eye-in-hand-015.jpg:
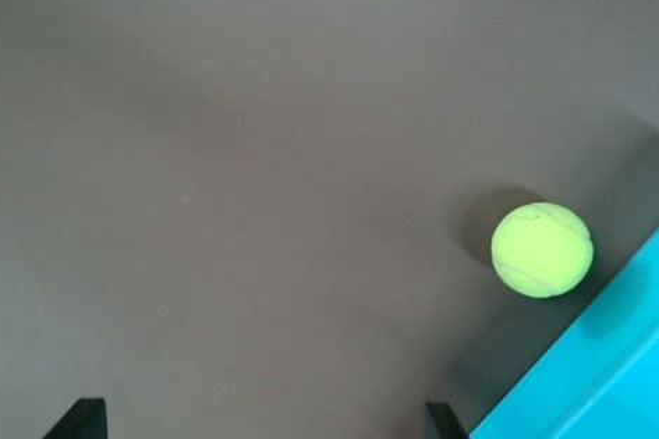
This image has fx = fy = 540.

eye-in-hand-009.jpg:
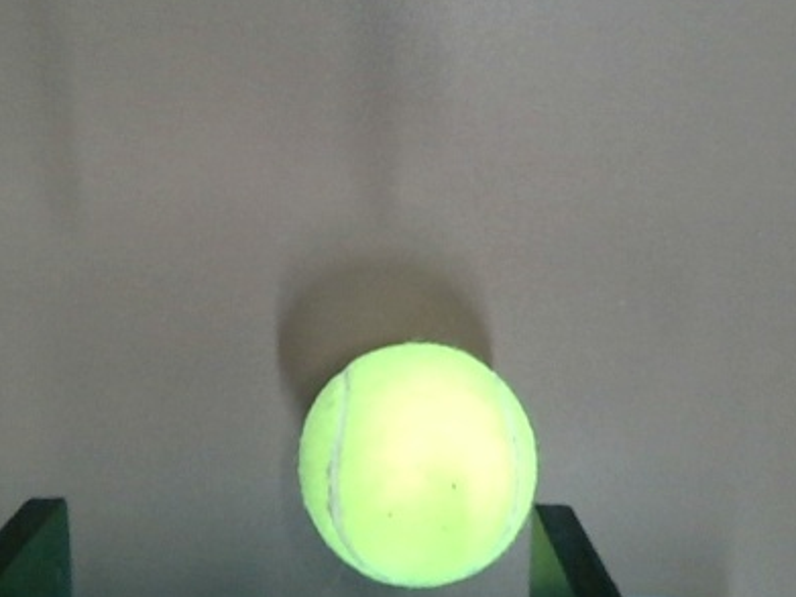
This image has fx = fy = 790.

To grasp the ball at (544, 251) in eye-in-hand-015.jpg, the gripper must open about 6.7 centimetres.
